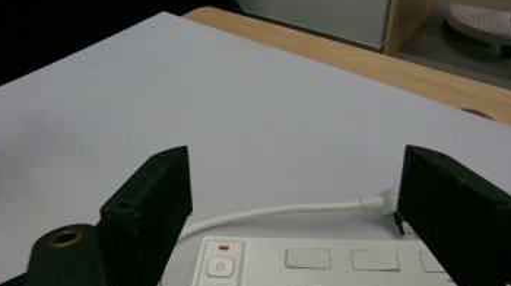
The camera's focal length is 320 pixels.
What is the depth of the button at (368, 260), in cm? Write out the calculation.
True size ≈ 2.9 cm
Edge pixels: (352, 260), (397, 260)
Size in pixels = 397 - 352 = 45 px
Depth = focal length × true size / size in pixels = 320 × 2.9 / 45 = 20.6 cm
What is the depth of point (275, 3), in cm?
161.1
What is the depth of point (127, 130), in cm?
36.6
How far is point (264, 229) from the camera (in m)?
0.258
